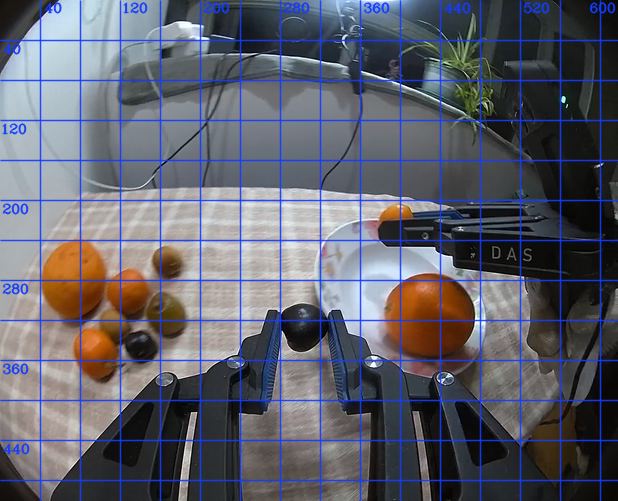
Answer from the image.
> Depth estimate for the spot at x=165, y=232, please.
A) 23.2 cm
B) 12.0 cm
A) 23.2 cm
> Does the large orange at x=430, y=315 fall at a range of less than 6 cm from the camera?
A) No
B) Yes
A) No
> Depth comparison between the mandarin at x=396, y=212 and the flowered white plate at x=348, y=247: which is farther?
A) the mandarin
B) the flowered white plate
B) the flowered white plate
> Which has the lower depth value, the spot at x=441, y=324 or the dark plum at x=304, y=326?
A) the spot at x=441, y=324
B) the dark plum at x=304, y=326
B) the dark plum at x=304, y=326
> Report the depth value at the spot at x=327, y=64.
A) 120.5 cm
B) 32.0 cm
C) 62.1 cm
B) 32.0 cm
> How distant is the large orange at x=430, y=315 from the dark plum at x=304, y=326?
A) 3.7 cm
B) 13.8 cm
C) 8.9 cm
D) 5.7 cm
C) 8.9 cm
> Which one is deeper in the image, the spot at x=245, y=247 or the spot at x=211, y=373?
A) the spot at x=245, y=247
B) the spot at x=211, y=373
A) the spot at x=245, y=247
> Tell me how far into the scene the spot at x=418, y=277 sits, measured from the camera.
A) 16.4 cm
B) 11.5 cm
A) 16.4 cm
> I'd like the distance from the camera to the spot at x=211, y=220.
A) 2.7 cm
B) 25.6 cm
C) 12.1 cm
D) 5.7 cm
B) 25.6 cm
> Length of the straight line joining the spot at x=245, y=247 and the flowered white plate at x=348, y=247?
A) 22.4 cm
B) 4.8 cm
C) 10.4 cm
C) 10.4 cm
